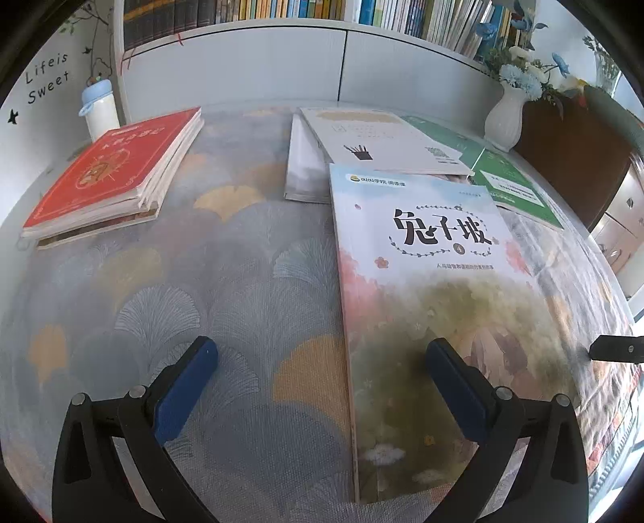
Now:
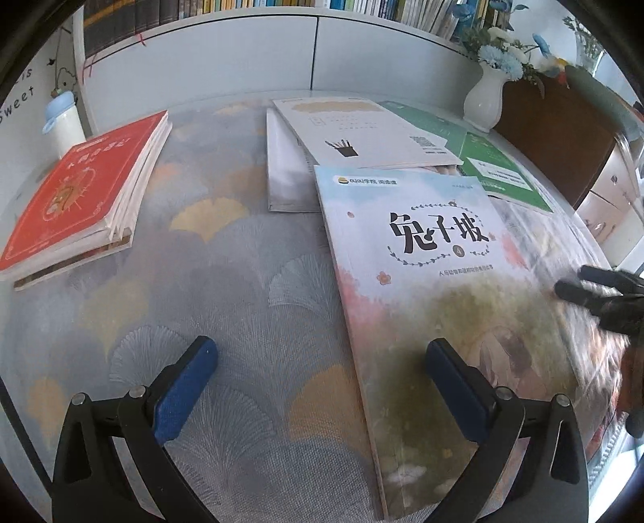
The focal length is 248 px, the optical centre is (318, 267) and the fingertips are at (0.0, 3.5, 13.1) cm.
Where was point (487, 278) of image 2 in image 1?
[486, 277]
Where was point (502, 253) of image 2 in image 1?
[505, 257]
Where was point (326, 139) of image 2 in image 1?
[345, 144]
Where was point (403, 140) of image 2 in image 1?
[418, 150]
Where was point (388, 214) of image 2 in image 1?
[393, 210]
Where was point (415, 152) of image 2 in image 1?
[428, 161]
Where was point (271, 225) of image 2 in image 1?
[284, 210]
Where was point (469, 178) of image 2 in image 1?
[478, 187]
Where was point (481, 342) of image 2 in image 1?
[475, 334]
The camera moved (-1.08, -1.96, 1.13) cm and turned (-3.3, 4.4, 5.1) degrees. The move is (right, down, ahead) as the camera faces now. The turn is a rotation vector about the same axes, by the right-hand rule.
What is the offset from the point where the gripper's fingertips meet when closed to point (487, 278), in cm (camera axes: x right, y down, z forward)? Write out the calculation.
In image 1: (486, 277)
Lens distortion: too large to triangulate
Estimated depth: about 14.7 cm
Right of the camera: about 12.1 cm
Down from the camera: about 0.8 cm
Offset = (right, down, depth) - fingertips = (12.1, 0.8, 14.7) - (0.0, 3.5, 13.1) = (12.1, -2.7, 1.6) cm
Between the fingers? no
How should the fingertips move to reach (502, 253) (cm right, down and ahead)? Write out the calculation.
In image 1: (505, 257)
Lens distortion: noticeable, but triangulation still works here
Corrected for the turn = (505, 257) rotated by (3.3, -4.4, -5.1) degrees = (476, 229)
Shift in x = 476 - 502 = -26 px
Pixels from centre = 476 - 318 = 158 px
Depth = (focal length * move right - pixels from centre * move ahead) / shift = (248 * (-1.08) - 158 * 1.13) / (-26) = (-267.84 - 178.54) / (-26) = -446.38 / (-26) = 17.2 cm
Right of the camera: about 16.1 cm
Down from the camera: about -1.2 cm
Offset = (right, down, depth) - fingertips = (16.1, -1.2, 17.2) - (0.0, 3.5, 13.1) = (16.1, -4.7, 4.1) cm
Between the fingers? no
